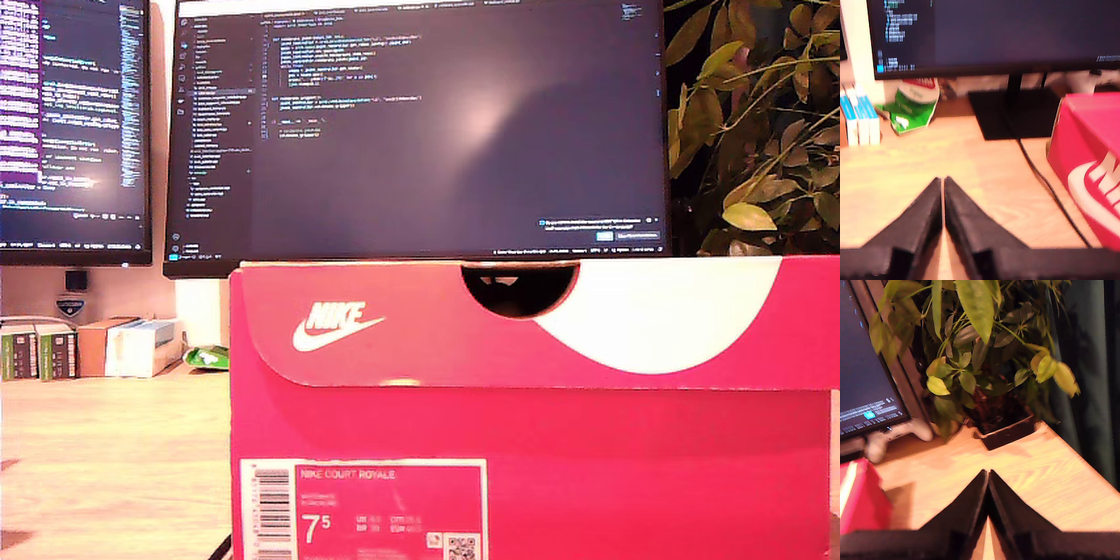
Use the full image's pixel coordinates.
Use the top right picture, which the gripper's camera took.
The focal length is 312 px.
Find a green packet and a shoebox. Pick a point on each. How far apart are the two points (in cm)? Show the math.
Green packet: pixel (910, 110), depth ≈ 59.8 cm
Shoebox: pixel (1104, 169), depth ≈ 36.2 cm
Offset across the image ≈ 25.2 cm
Depth offset = 59.8 - 36.2 = 23.6 cm
Total distance = √(offset across the image² + depth offset²) = √(25.2² + 23.6²) = 34.5 cm
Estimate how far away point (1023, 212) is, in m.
0.409
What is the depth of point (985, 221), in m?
0.093
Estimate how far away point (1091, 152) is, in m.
0.383
